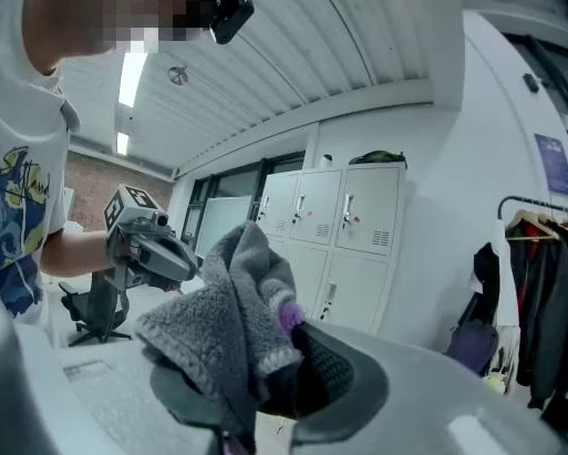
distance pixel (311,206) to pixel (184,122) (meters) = 2.73
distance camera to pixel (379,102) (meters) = 1.22
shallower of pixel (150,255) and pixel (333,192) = pixel (150,255)
